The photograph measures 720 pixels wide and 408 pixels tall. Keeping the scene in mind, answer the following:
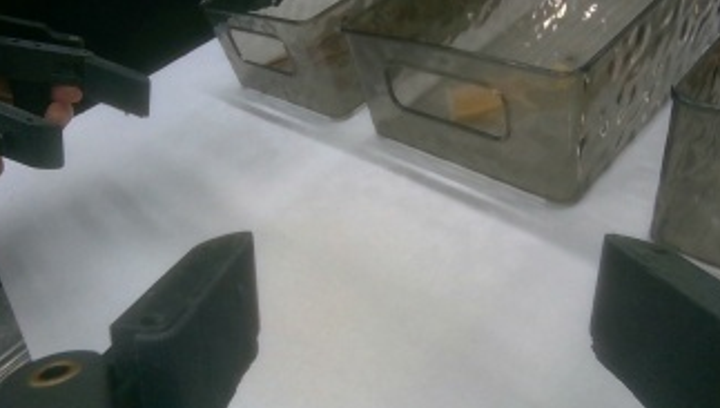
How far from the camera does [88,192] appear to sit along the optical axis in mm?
387

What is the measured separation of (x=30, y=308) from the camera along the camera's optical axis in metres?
0.302

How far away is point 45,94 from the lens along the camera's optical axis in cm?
29.1

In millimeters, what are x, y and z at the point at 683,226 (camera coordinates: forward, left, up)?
(194, -134, -9)

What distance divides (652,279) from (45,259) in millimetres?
368

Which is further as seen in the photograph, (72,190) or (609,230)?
(72,190)

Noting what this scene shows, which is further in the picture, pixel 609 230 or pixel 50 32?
pixel 50 32

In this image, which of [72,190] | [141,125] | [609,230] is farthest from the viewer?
[141,125]

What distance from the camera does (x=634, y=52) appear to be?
8.65 inches

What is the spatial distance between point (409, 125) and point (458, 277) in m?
0.111

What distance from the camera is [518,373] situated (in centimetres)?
18.8

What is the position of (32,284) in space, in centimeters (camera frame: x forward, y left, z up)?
(32.0, 21.3, -5.2)

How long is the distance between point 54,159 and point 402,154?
18.8cm

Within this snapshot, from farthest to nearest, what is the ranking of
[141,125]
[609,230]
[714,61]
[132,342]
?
[141,125] > [609,230] > [714,61] > [132,342]

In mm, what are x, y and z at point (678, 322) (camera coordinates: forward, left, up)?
(73, -50, -18)

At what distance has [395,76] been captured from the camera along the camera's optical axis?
11.11 inches

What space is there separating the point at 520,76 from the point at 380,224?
0.108 metres

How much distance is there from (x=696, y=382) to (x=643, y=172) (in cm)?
20.7

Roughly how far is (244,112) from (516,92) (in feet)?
0.852

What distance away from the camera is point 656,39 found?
0.757ft

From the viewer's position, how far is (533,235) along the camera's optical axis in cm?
23.7

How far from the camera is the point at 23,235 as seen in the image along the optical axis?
0.367 m

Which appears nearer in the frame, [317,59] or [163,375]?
[163,375]
